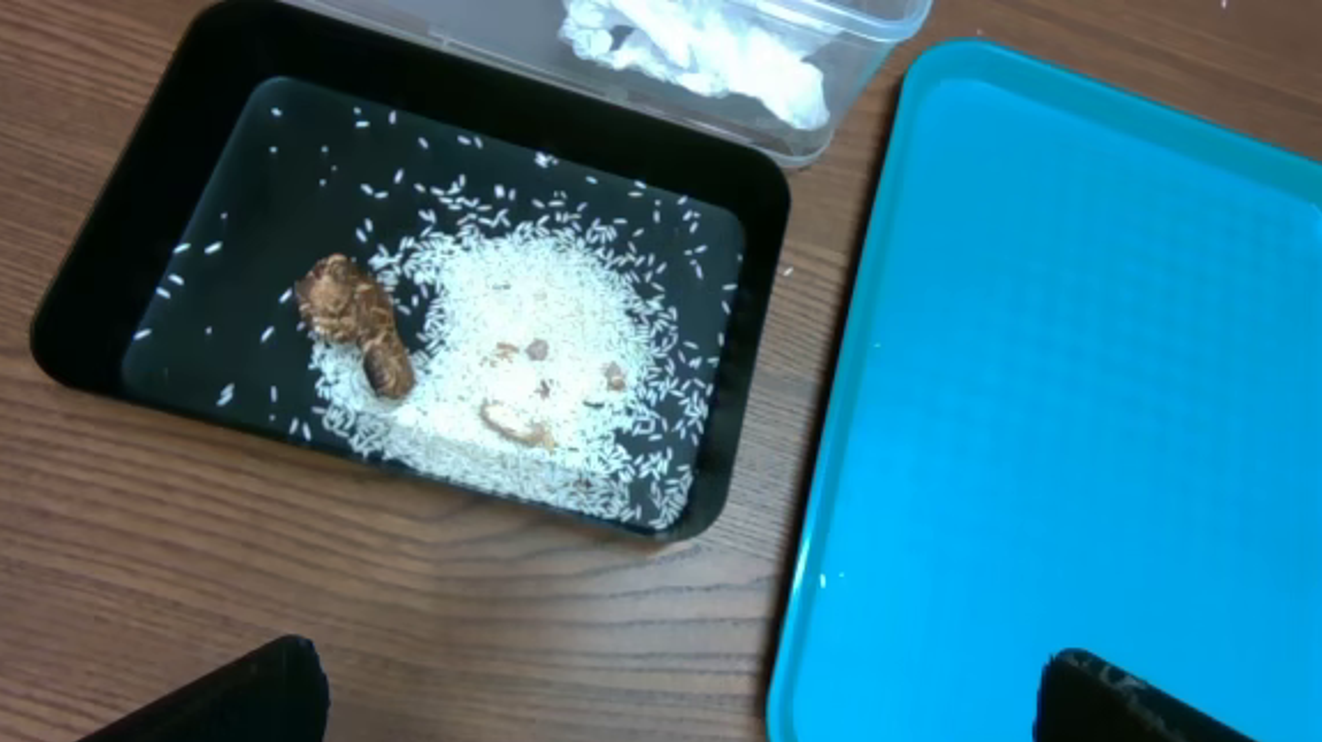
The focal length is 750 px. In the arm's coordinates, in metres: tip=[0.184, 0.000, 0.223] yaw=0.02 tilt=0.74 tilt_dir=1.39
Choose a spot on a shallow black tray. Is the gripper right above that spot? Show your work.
Shallow black tray: pixel (256, 42)
Spot straight below the gripper: (580, 637)
Error right in the image ≈ -0.161 m
Error up in the image ≈ 0.257 m
Image right, in the arm's axes = (cos(yaw), sin(yaw)) = (cos(0.02), sin(0.02)) = (1.000, 0.020)
Image up, in the arm's axes = (-sin(yaw), cos(yaw)) = (-0.020, 1.000)
Move = error right × image right + error up × image up = -0.161 × (1.000, 0.020) + 0.257 × (-0.020, 1.000) = (-0.166, 0.254) m
New position = tip + move = (0.184, 0.000) + (-0.166, 0.254) = (0.018, 0.254) m
Length of the move = √((-0.166)² + 0.254²) = 0.303 m
Lined up (within 0.02 m)? 0.303 ≥ 0.02, so no
